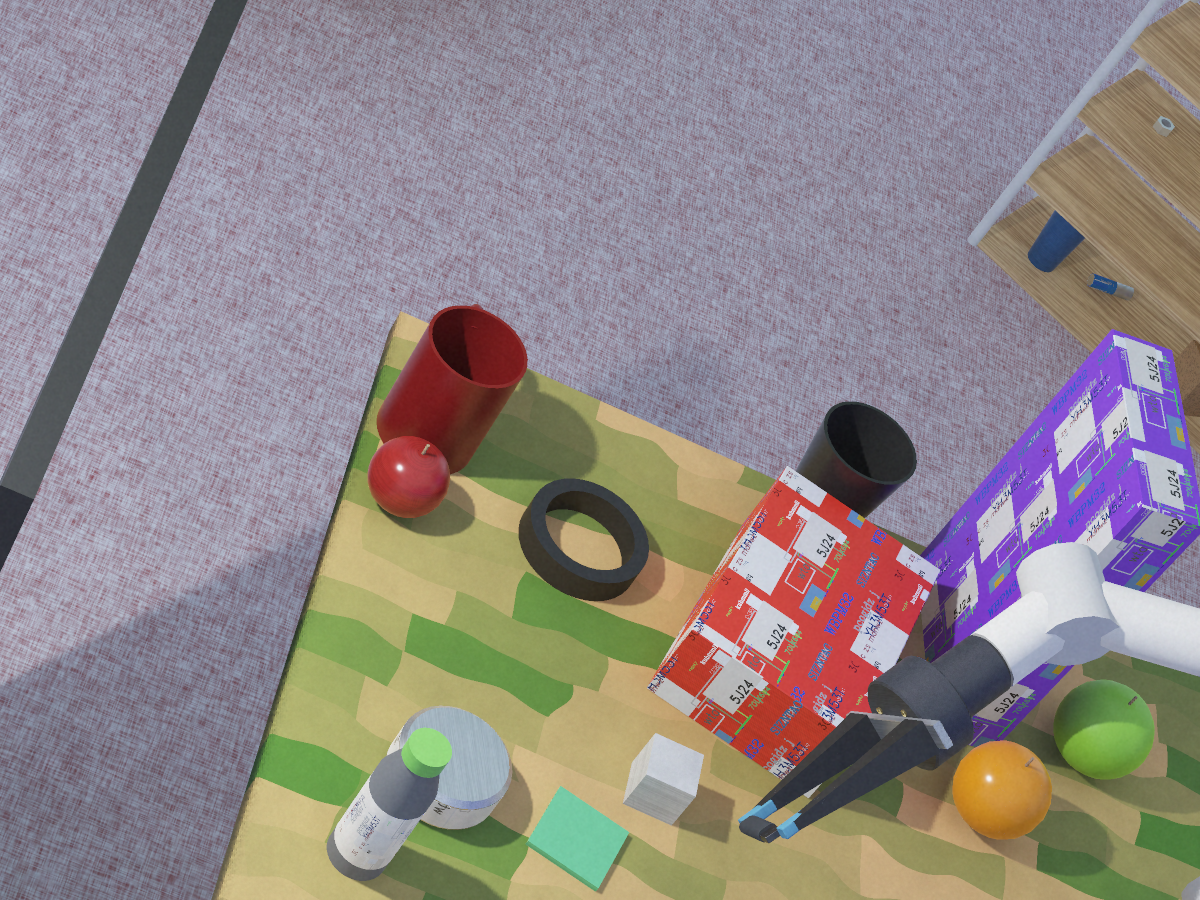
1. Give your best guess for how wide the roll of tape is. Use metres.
0.1m
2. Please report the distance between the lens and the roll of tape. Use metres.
2.1m
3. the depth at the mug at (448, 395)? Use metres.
2.0m
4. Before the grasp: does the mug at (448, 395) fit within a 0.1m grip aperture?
yes
